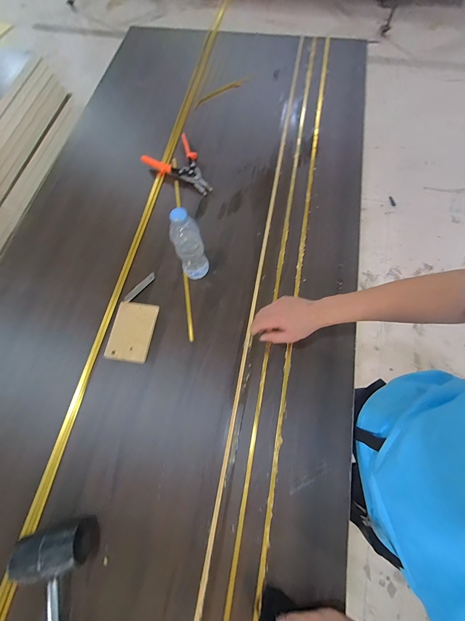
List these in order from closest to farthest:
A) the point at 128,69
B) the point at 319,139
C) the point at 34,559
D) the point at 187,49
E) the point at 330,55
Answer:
the point at 34,559, the point at 319,139, the point at 330,55, the point at 187,49, the point at 128,69

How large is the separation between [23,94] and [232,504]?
2.395 m

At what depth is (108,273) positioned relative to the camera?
1.081 m

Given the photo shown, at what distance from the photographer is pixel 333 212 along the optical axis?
764 mm

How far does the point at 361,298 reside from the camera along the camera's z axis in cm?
46.4

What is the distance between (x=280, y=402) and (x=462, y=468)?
37.0 centimetres

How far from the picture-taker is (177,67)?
1291 millimetres

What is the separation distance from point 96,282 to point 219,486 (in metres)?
0.863

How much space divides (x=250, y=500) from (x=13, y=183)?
2.305 meters

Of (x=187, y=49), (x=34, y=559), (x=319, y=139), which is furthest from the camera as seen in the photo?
(x=187, y=49)

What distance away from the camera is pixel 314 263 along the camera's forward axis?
69.8cm

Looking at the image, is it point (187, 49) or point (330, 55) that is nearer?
point (330, 55)

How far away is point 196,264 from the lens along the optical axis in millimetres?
630

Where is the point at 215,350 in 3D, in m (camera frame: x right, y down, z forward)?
(-0.041, 0.095, 0.640)

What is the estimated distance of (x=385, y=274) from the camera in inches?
63.48

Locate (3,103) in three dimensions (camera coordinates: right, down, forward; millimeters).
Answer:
(-1366, -1233, 1588)

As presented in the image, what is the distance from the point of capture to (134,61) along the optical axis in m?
1.313

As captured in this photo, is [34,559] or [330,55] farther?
[330,55]

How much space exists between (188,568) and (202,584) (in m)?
0.036

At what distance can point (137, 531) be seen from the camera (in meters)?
0.524

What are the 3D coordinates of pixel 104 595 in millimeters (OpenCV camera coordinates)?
(-230, 513, 480)

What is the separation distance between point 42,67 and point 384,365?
267.5 cm

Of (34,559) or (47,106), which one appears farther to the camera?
(47,106)
